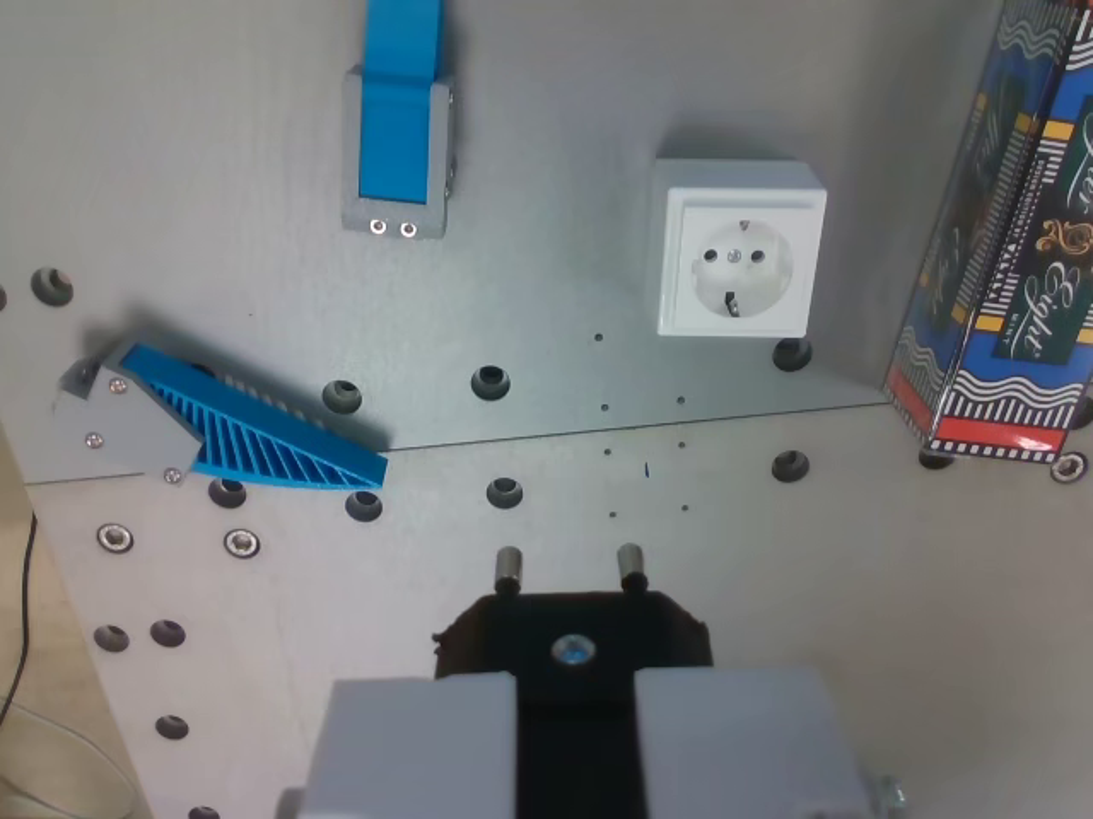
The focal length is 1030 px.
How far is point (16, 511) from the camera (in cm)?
165.0
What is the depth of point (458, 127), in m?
0.429
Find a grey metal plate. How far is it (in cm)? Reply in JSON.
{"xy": [564, 205], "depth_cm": 44.5}
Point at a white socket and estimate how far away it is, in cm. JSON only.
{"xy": [740, 249], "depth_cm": 41.9}
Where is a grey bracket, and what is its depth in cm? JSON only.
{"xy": [393, 215], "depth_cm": 40.6}
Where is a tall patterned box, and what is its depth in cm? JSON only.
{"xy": [1011, 256], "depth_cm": 39.3}
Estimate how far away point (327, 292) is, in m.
0.462
